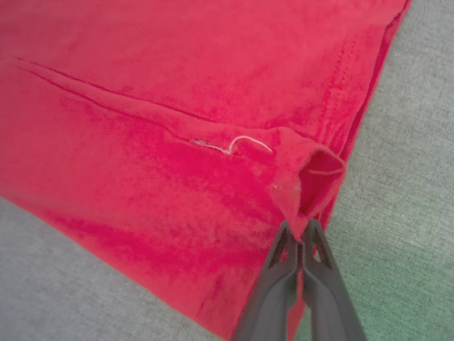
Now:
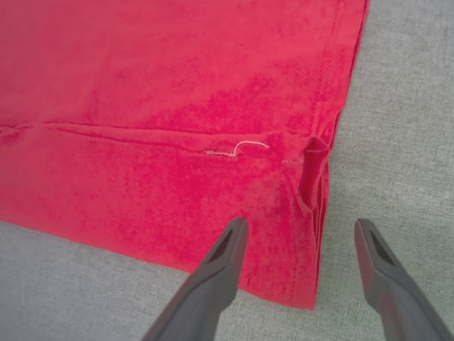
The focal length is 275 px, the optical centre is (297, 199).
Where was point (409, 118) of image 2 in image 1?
[449, 262]
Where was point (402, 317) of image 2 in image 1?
on the gripper
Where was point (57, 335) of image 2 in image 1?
out of view
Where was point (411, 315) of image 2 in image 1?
on the gripper
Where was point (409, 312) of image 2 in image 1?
on the gripper
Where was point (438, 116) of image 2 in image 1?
out of view
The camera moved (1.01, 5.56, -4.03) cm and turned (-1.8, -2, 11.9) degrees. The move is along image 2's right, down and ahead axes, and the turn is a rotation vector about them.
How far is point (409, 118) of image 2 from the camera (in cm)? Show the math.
Same point in image 1: (449, 262)
Lens distortion: small
Without the rotation = (449, 262) rotated by (1.8, 2, -11.9) degrees = (470, 220)
Shift in y = 220 − 118 = 102 px
Pixels from centre = 220 − 199 = 21 px
Depth = (focal length × move down − pixels from centre × move ahead) / shift = (275 × 5.56 − 21 × (-4.03)) / 102 = (1529 − (-84.63)) / 102 = 1613.63 / 102 = 15.8 cm
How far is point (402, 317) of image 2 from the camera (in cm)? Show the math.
Same point in image 1: it moves with the camera, so can't triangulate
Depth ≈ 7.0 cm
